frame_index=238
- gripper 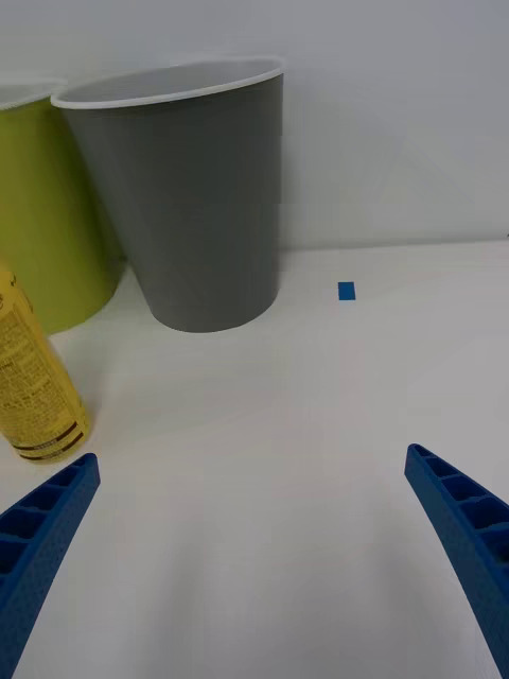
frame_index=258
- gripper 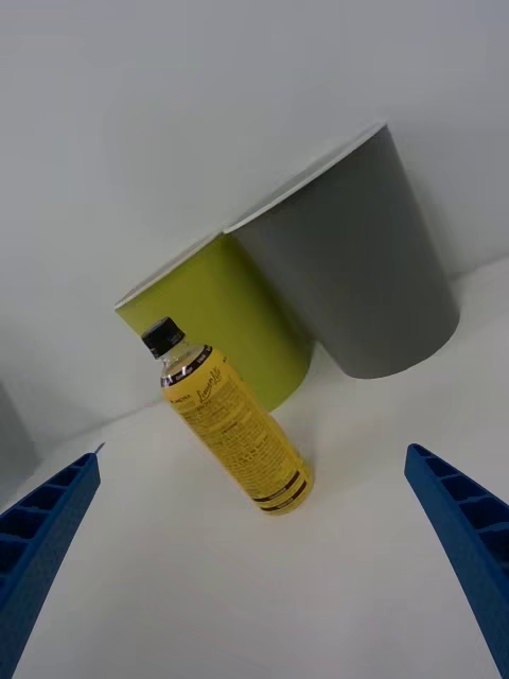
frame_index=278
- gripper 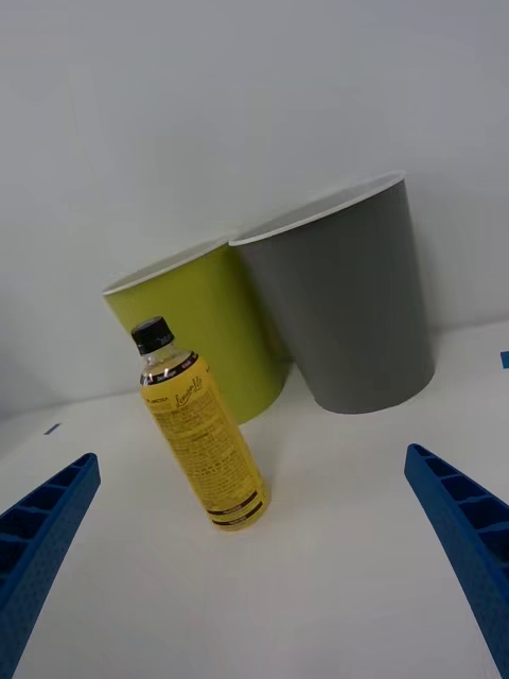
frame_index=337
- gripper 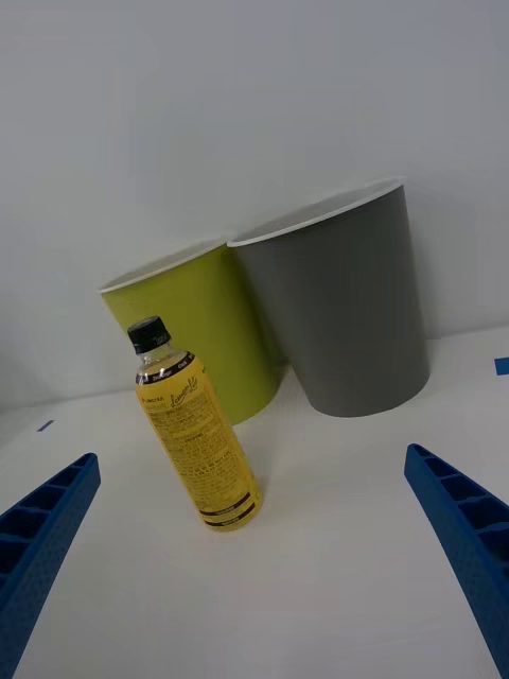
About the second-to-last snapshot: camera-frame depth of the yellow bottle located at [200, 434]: 35.0 cm
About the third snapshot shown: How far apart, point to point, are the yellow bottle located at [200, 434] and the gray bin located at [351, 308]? 19.4 cm
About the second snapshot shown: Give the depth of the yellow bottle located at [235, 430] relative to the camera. 34.9 cm
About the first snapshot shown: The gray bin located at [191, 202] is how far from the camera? 34.8 cm
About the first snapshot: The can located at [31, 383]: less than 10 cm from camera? nope
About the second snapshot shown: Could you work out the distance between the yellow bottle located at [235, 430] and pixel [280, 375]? 21.1 cm
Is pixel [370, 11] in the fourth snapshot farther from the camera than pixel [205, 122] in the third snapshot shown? nope
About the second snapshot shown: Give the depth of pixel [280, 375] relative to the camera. 55.2 cm
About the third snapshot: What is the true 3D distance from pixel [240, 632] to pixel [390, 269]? 33.6 cm
